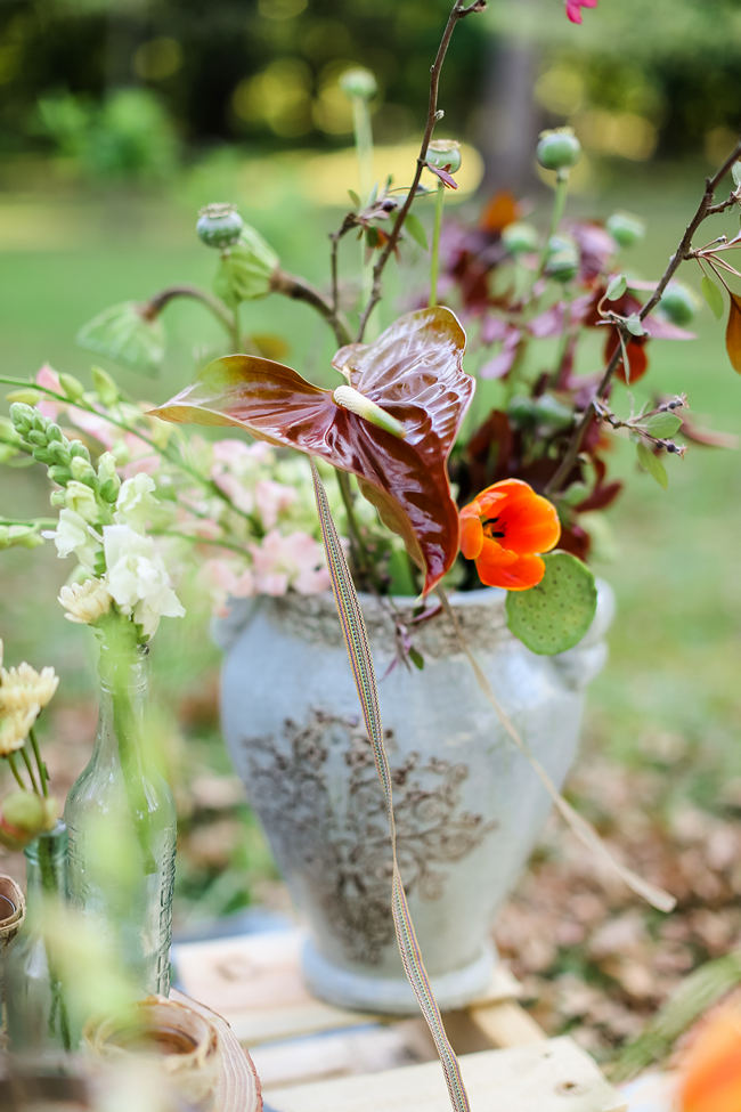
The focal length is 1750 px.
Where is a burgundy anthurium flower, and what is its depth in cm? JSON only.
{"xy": [353, 433], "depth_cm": 91.9}
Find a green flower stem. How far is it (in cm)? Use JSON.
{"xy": [130, 747], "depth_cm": 92.7}
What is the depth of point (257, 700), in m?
1.174
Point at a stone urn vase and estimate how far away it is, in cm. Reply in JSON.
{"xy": [431, 778], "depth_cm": 113.6}
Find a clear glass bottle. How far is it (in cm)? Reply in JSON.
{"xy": [125, 825], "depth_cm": 92.4}
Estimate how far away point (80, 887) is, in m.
0.926
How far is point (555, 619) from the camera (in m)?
1.047
